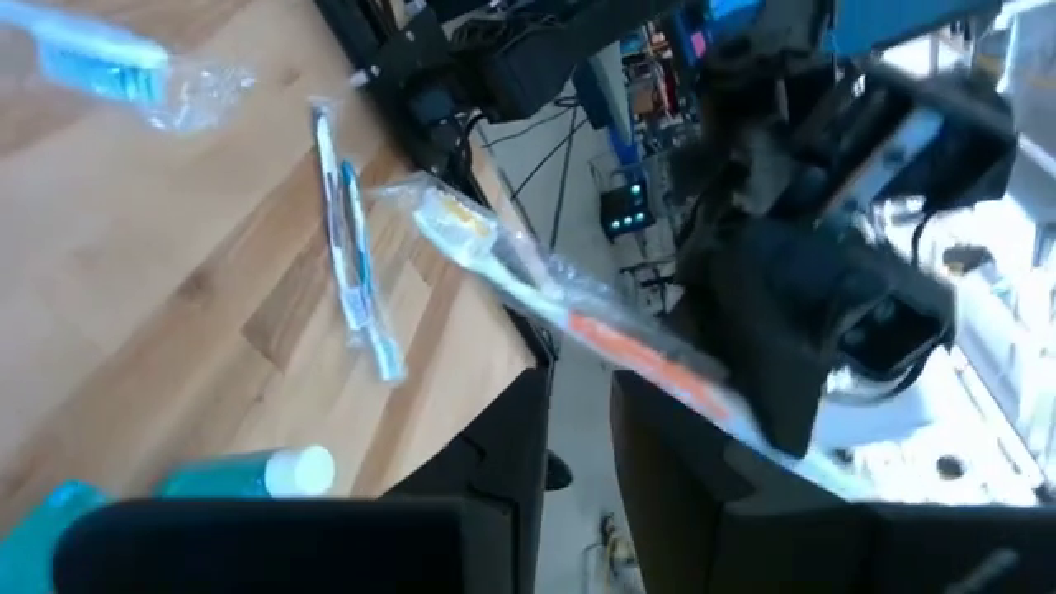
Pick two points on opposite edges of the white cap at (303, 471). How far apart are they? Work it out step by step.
Real span ~ 2.9 cm
Opposite edges: (264, 474), (333, 469)
Span in pixels = sqrt((333 - 264)**2 + (474 - 469)**2) = 69 px
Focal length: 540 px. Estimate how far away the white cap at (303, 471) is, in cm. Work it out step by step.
Depth = focal length * real span / span in pixels = 540 * 2.9 / 69 = 22.7 cm
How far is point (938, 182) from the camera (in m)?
0.179
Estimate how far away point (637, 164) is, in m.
6.083
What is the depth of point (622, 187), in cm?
561.4
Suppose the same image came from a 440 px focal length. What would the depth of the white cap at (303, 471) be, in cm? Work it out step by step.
Depth = focal length * real span / span in pixels = 440 * 2.9 / 69 = 18.5 cm
